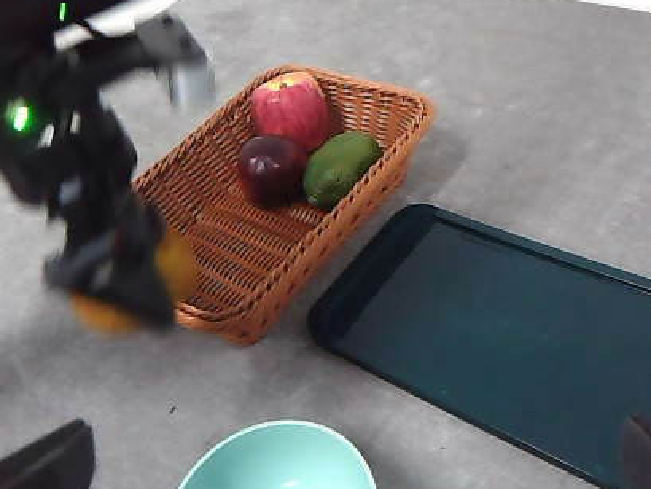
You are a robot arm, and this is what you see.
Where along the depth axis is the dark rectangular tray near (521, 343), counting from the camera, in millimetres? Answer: 496 millimetres
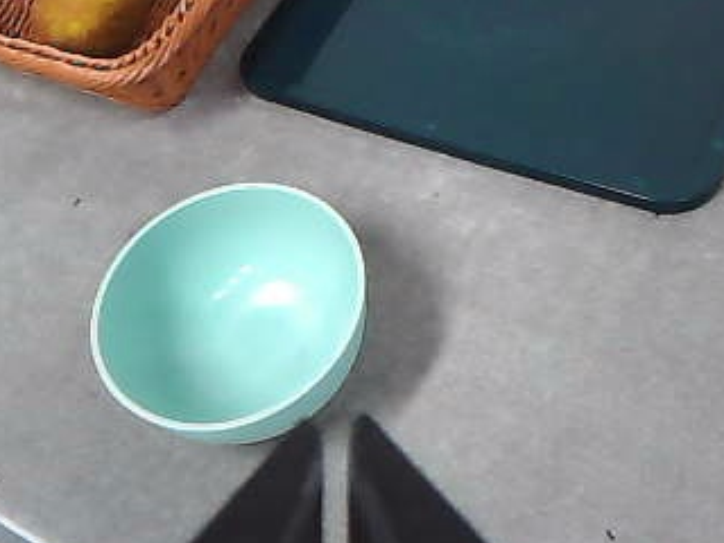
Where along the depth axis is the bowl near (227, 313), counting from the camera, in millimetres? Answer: 482 millimetres
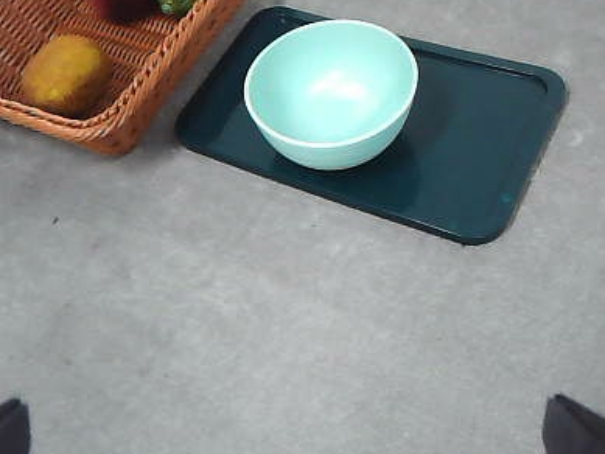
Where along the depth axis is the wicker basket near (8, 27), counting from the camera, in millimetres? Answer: 597 millimetres
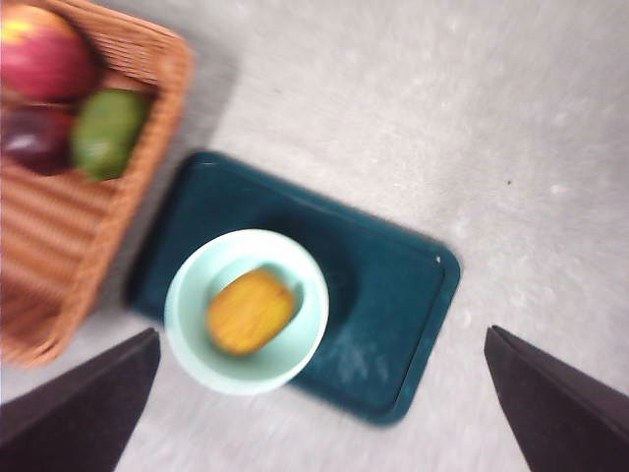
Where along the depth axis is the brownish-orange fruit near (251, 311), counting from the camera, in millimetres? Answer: 346 millimetres
